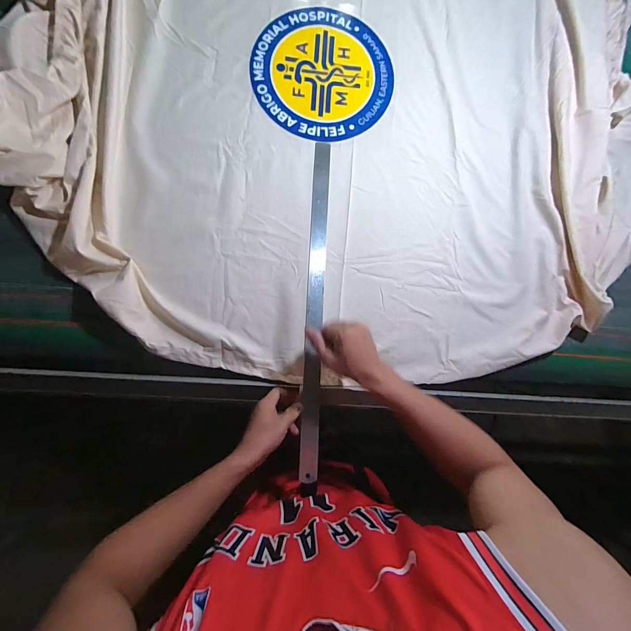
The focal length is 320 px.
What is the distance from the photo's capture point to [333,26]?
2.190 feet

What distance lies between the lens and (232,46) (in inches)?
25.49

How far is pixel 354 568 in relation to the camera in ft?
0.889

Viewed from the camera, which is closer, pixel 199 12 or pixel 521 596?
pixel 521 596

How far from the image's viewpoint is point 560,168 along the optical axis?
0.652 metres

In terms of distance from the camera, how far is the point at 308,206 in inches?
24.50

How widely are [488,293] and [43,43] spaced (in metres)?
0.958

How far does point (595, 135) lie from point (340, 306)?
611 mm

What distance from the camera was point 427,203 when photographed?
2.100ft

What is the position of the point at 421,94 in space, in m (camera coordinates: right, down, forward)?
(0.224, -0.466, 0.669)

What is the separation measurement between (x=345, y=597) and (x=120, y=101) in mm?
820

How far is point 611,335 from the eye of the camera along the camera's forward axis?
0.736 m

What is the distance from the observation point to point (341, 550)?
0.987ft

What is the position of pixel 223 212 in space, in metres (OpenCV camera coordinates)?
(-0.177, -0.198, 0.607)

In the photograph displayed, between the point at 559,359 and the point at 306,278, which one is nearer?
the point at 306,278

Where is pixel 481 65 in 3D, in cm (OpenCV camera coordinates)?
(35.7, -53.8, 68.3)

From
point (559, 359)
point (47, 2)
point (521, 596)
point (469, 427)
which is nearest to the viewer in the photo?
point (521, 596)

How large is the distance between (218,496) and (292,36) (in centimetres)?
86.4

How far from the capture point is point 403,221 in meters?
0.630

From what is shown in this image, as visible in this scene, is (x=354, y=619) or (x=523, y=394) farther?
(x=523, y=394)

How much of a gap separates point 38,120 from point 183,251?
0.330m

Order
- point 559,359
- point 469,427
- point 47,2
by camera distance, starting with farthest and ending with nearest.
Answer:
point 559,359
point 47,2
point 469,427

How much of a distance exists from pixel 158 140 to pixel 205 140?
8.8cm
